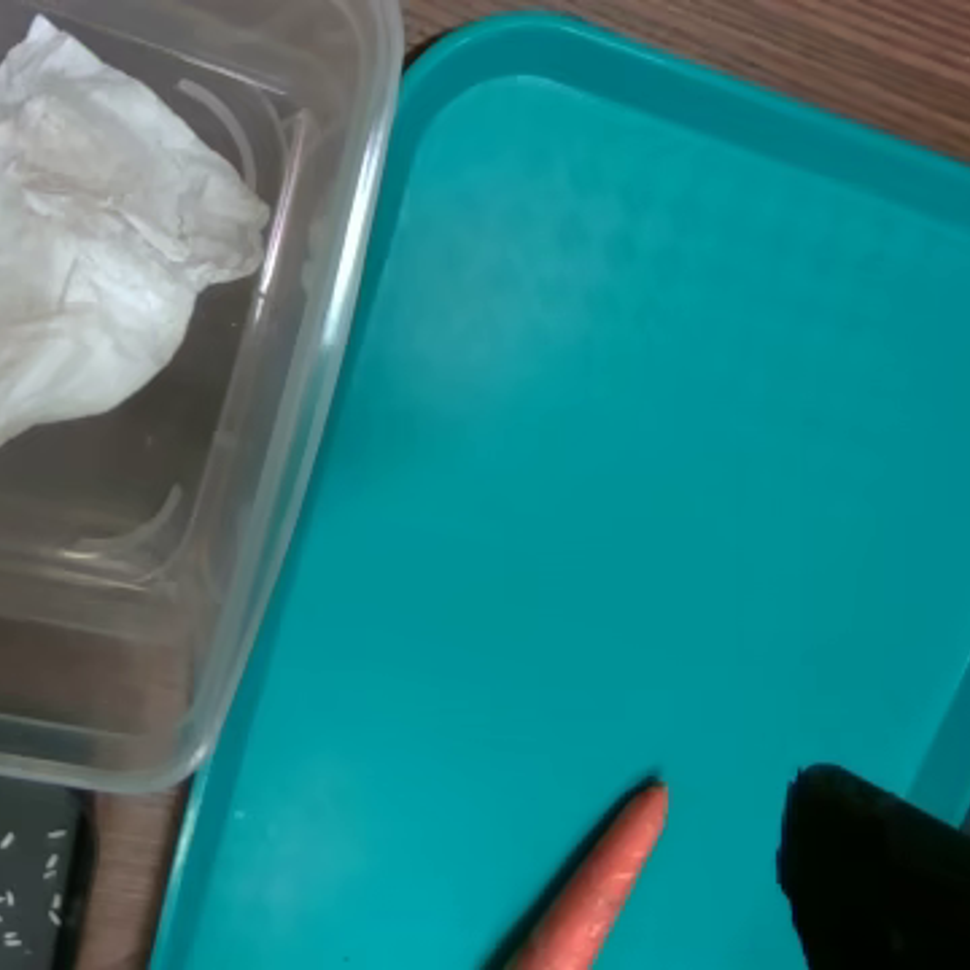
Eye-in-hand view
How far would the fingers have to move in a straight line to touch the carrot at 602,890? Tell me briefly. Looks like 27.4 centimeters.
